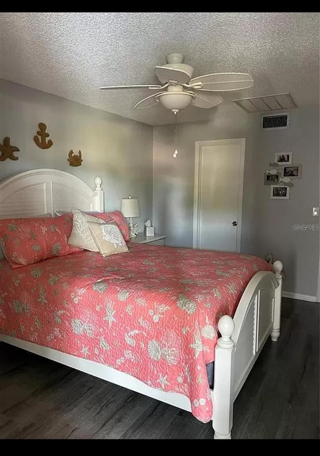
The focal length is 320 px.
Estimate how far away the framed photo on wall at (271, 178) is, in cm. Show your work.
Opposite edges: (264, 178), (278, 178)
Actual size ≈ 18.5 cm
Size in the image = 278 − 264 = 14 px
Depth = focal length × actual size ÷ size in the image = 320 × 18.5 ÷ 14 = 422.9 cm
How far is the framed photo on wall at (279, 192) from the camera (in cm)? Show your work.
Opposite edges: (270, 192), (289, 192)
Actual size ≈ 24.1 cm
Size in the image = 289 − 270 = 19 px
Depth = focal length × actual size ÷ size in the image = 320 × 24.1 ÷ 19 = 405.9 cm
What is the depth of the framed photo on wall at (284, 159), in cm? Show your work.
Opposite edges: (274, 158), (292, 158)
Actual size ≈ 21.5 cm
Size in the image = 292 − 274 = 18 px
Depth = focal length × actual size ÷ size in the image = 320 × 21.5 ÷ 18 = 382.2 cm
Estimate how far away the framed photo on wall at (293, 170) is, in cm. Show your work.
Opposite edges: (282, 171), (301, 171)
Actual size ≈ 23.5 cm
Size in the image = 301 − 282 = 19 px
Depth = focal length × actual size ÷ size in the image = 320 × 23.5 ÷ 19 = 395.8 cm
